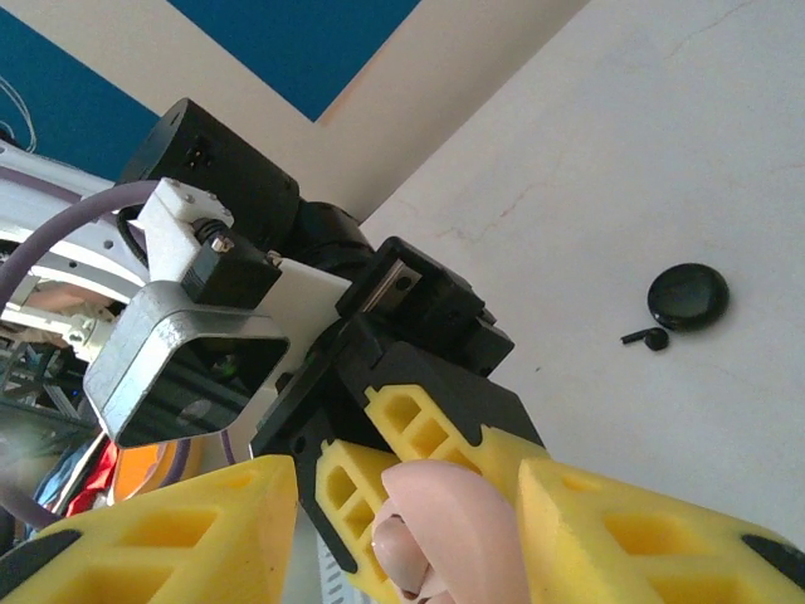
- For the slowest grab of the round black disc, should the gripper parked at the right or left edge of the picture be used?
- left
- If the gripper moves right in the camera's view, relative to the round black disc is it heading toward it or away from it?
- toward it
